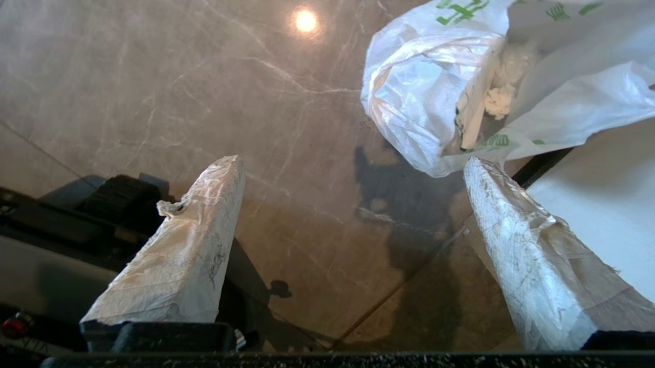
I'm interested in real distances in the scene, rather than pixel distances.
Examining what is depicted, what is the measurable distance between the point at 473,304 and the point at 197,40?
71.5cm

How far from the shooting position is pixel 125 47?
0.539m

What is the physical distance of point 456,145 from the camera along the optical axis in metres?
0.329

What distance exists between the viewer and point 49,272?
1.196ft

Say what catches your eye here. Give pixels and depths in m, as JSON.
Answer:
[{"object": "floor", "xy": [153, 76], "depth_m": 0.552}, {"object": "trash bag", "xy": [435, 97], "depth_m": 0.306}]

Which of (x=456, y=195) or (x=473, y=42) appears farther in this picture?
(x=456, y=195)

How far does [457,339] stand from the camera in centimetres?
69.5

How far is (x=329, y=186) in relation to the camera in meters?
0.600

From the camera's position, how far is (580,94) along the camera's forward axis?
12.52 inches

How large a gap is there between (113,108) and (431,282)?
2.207 feet

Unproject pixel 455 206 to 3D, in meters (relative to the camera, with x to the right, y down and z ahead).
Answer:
(0.237, 0.038, 0.605)

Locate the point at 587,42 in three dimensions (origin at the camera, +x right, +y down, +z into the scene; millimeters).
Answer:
(293, -161, 364)

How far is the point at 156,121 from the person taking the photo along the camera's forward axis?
22.61 inches

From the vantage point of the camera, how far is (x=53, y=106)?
574 millimetres

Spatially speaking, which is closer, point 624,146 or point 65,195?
point 624,146

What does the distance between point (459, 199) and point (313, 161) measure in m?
0.274

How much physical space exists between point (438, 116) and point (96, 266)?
393 mm

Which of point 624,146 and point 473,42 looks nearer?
point 473,42
